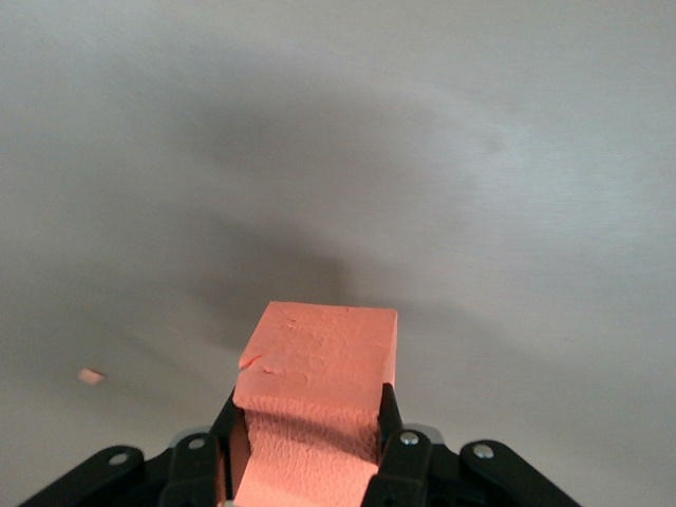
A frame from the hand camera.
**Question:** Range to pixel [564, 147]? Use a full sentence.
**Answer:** Judging by eye, pixel [564, 147] is 20.9 centimeters from the camera.

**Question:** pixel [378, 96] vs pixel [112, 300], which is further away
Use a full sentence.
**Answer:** Of pixel [378, 96] and pixel [112, 300], the more remote from the camera is pixel [112, 300].

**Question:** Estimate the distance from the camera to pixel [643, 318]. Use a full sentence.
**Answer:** The z-distance from the camera to pixel [643, 318] is 22.6 centimeters.

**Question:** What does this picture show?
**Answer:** A black two-fingered gripper holds a salmon-orange block with a rough, dented surface over a plain grey surface, where a small orange piece lies off to the left.

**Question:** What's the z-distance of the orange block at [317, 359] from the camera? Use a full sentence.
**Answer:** Along the camera's viewing axis, the orange block at [317, 359] is 14.7 centimeters out.

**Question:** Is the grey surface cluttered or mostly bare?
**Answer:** Mostly bare

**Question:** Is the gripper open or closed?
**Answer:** The gripper is closed on an object, with its fingers held apart by it.

